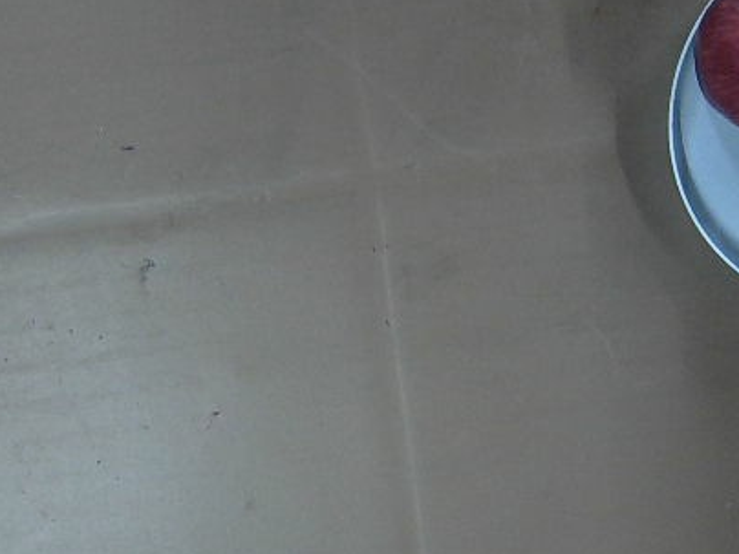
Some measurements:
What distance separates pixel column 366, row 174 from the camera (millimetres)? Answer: 423 mm
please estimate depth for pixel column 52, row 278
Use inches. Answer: 16.7 in
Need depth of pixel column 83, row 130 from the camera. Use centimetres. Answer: 41.9 cm
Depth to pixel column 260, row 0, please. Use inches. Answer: 16.3 in
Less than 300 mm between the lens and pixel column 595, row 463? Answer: no
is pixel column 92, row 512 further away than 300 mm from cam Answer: yes
